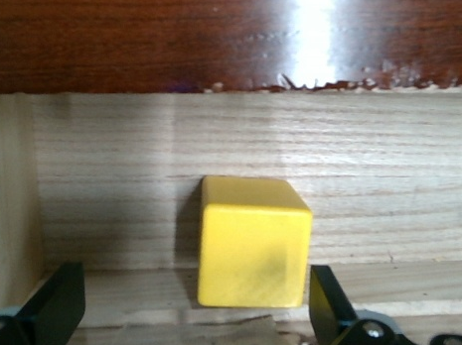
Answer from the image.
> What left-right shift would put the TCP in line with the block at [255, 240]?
right: 2.4 centimeters
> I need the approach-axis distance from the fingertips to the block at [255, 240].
approximately 1.2 centimeters
